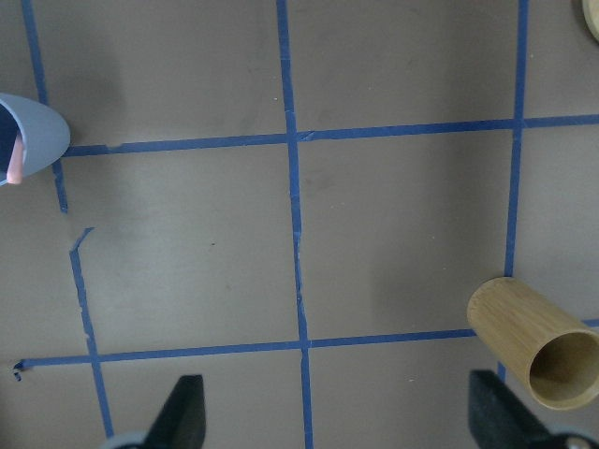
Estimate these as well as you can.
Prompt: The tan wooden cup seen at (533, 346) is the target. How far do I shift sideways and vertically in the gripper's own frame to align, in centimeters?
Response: right 19.3 cm, down 7.5 cm

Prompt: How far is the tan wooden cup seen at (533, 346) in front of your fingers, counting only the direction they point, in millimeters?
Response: 217 mm

